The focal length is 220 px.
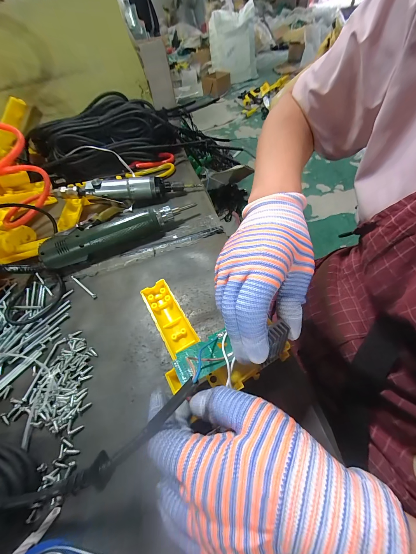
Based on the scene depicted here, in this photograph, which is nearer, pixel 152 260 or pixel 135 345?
pixel 135 345

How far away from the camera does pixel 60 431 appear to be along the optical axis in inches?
8.62

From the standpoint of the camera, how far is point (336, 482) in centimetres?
11.7

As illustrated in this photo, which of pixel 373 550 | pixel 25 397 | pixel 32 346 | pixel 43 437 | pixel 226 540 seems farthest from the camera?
pixel 32 346

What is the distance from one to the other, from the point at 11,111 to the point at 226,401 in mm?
641

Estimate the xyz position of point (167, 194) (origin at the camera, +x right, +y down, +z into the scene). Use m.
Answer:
(-0.079, -0.162, 0.442)

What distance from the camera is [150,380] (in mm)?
238

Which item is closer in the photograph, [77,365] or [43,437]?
[43,437]

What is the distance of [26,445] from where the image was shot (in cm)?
21.3

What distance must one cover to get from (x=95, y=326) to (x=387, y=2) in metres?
0.413

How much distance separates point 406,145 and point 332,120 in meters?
0.091

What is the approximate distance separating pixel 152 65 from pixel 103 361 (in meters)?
0.637

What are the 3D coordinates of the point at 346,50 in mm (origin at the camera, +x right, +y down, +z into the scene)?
(128, -209, 208)

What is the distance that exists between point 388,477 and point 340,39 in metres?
0.459

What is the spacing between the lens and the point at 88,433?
21.7 centimetres

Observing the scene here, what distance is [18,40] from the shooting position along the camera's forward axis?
431 millimetres

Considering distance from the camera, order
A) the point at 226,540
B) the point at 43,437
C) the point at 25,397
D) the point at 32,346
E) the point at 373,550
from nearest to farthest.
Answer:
the point at 373,550 < the point at 226,540 < the point at 43,437 < the point at 25,397 < the point at 32,346

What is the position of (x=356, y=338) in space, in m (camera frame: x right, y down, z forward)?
(0.174, 0.072, 0.264)

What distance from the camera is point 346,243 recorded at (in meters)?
1.232

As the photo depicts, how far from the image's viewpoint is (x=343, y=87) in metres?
0.224

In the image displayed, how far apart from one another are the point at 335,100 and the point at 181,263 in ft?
0.850

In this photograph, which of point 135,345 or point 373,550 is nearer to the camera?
point 373,550

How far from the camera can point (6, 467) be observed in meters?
0.192
